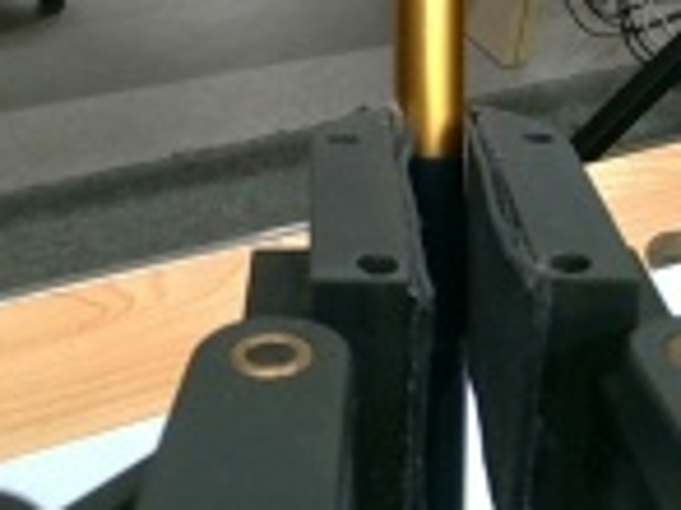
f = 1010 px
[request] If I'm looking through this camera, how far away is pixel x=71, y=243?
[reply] 134.2 centimeters
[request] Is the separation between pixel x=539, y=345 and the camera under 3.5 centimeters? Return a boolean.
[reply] false
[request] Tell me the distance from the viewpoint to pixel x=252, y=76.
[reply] 168.3 centimeters
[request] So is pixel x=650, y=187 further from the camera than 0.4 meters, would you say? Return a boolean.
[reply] true
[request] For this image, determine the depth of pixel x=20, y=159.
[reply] 146.9 centimeters
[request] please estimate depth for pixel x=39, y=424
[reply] 37.9 centimeters
